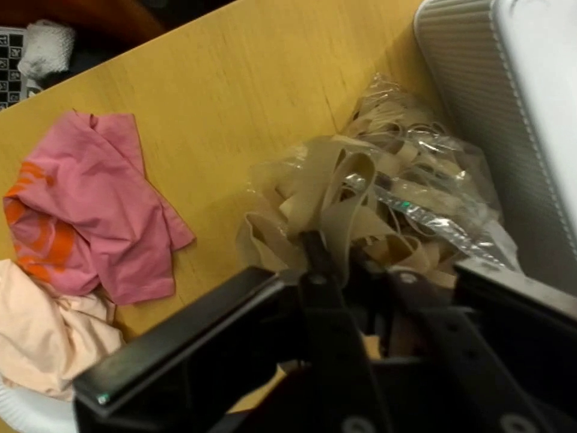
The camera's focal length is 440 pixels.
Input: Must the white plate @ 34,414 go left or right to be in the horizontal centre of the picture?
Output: Right.
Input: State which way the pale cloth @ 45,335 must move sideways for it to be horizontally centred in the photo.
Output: Right.
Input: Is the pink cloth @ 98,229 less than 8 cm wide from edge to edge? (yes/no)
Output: No.
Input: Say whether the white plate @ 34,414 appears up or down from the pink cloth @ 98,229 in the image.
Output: Down.
